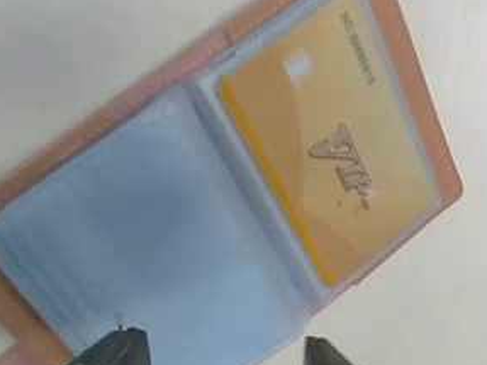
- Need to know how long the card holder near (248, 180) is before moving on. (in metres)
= 0.157
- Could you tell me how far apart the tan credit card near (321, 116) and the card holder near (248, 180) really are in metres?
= 0.032
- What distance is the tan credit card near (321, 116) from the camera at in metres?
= 0.214
